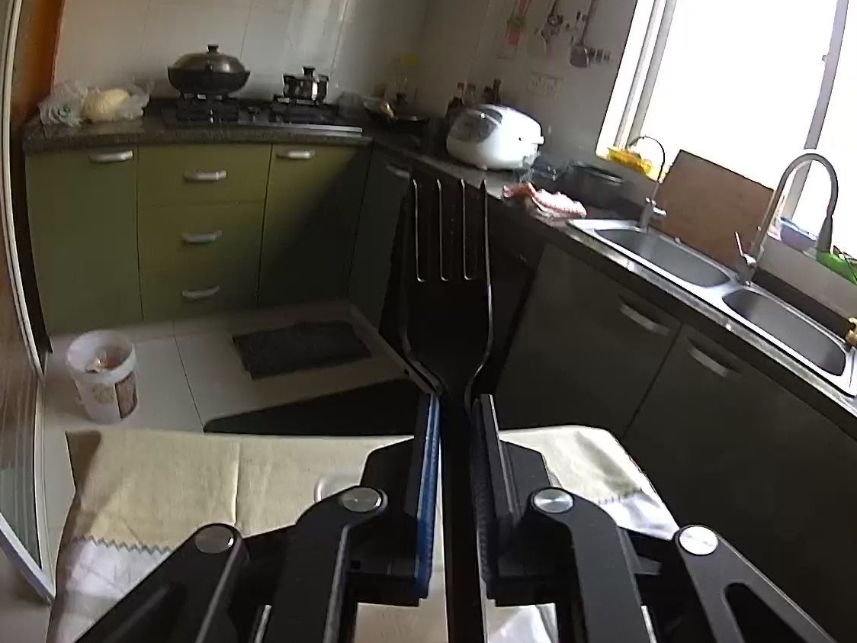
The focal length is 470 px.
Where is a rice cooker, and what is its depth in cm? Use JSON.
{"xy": [492, 138], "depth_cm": 147.0}
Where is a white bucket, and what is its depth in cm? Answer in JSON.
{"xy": [103, 355], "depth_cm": 118.3}
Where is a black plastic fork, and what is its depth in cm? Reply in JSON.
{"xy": [446, 275], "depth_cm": 13.3}
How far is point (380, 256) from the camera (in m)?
1.738
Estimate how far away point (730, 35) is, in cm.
123.2
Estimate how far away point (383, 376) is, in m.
1.706
